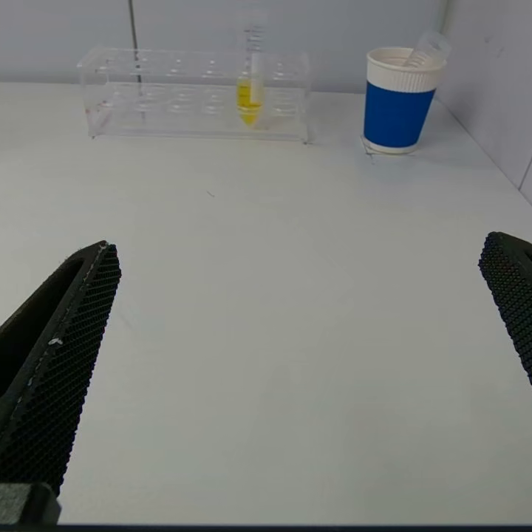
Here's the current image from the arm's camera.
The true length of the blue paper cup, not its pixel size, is eleven centimetres.
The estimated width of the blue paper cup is six centimetres.
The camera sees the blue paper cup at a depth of forty-six centimetres.
